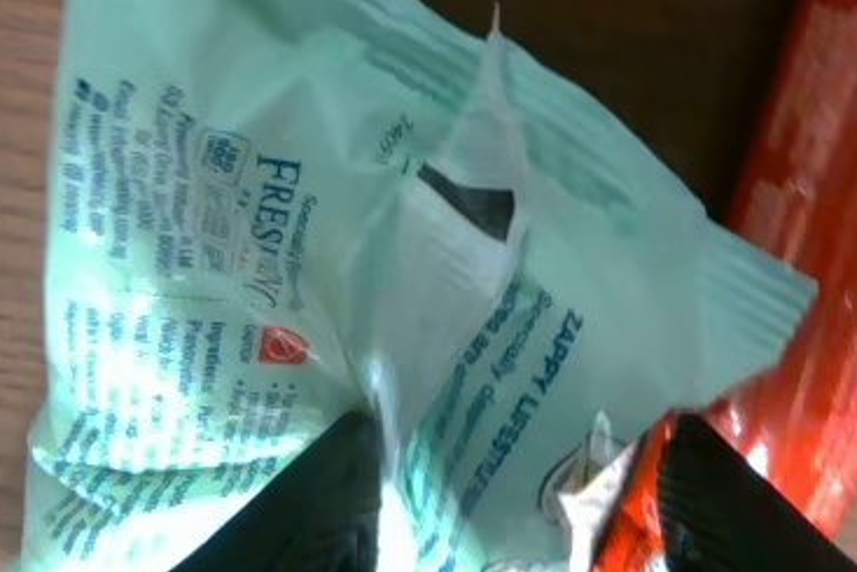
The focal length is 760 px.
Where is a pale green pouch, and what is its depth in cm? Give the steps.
Pixel: (370, 225)
Endpoints: (50, 208), (812, 290)
Size in the image = √((812 − 50)² + (290 − 208)²) = 766 px
Physical size ≈ 8.2 cm
Depth = focal length × physical size ÷ size in the image = 760 × 8.2 ÷ 766 = 8.1 cm
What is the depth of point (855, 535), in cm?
11.8
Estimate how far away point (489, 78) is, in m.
0.081
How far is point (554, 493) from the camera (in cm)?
8.2
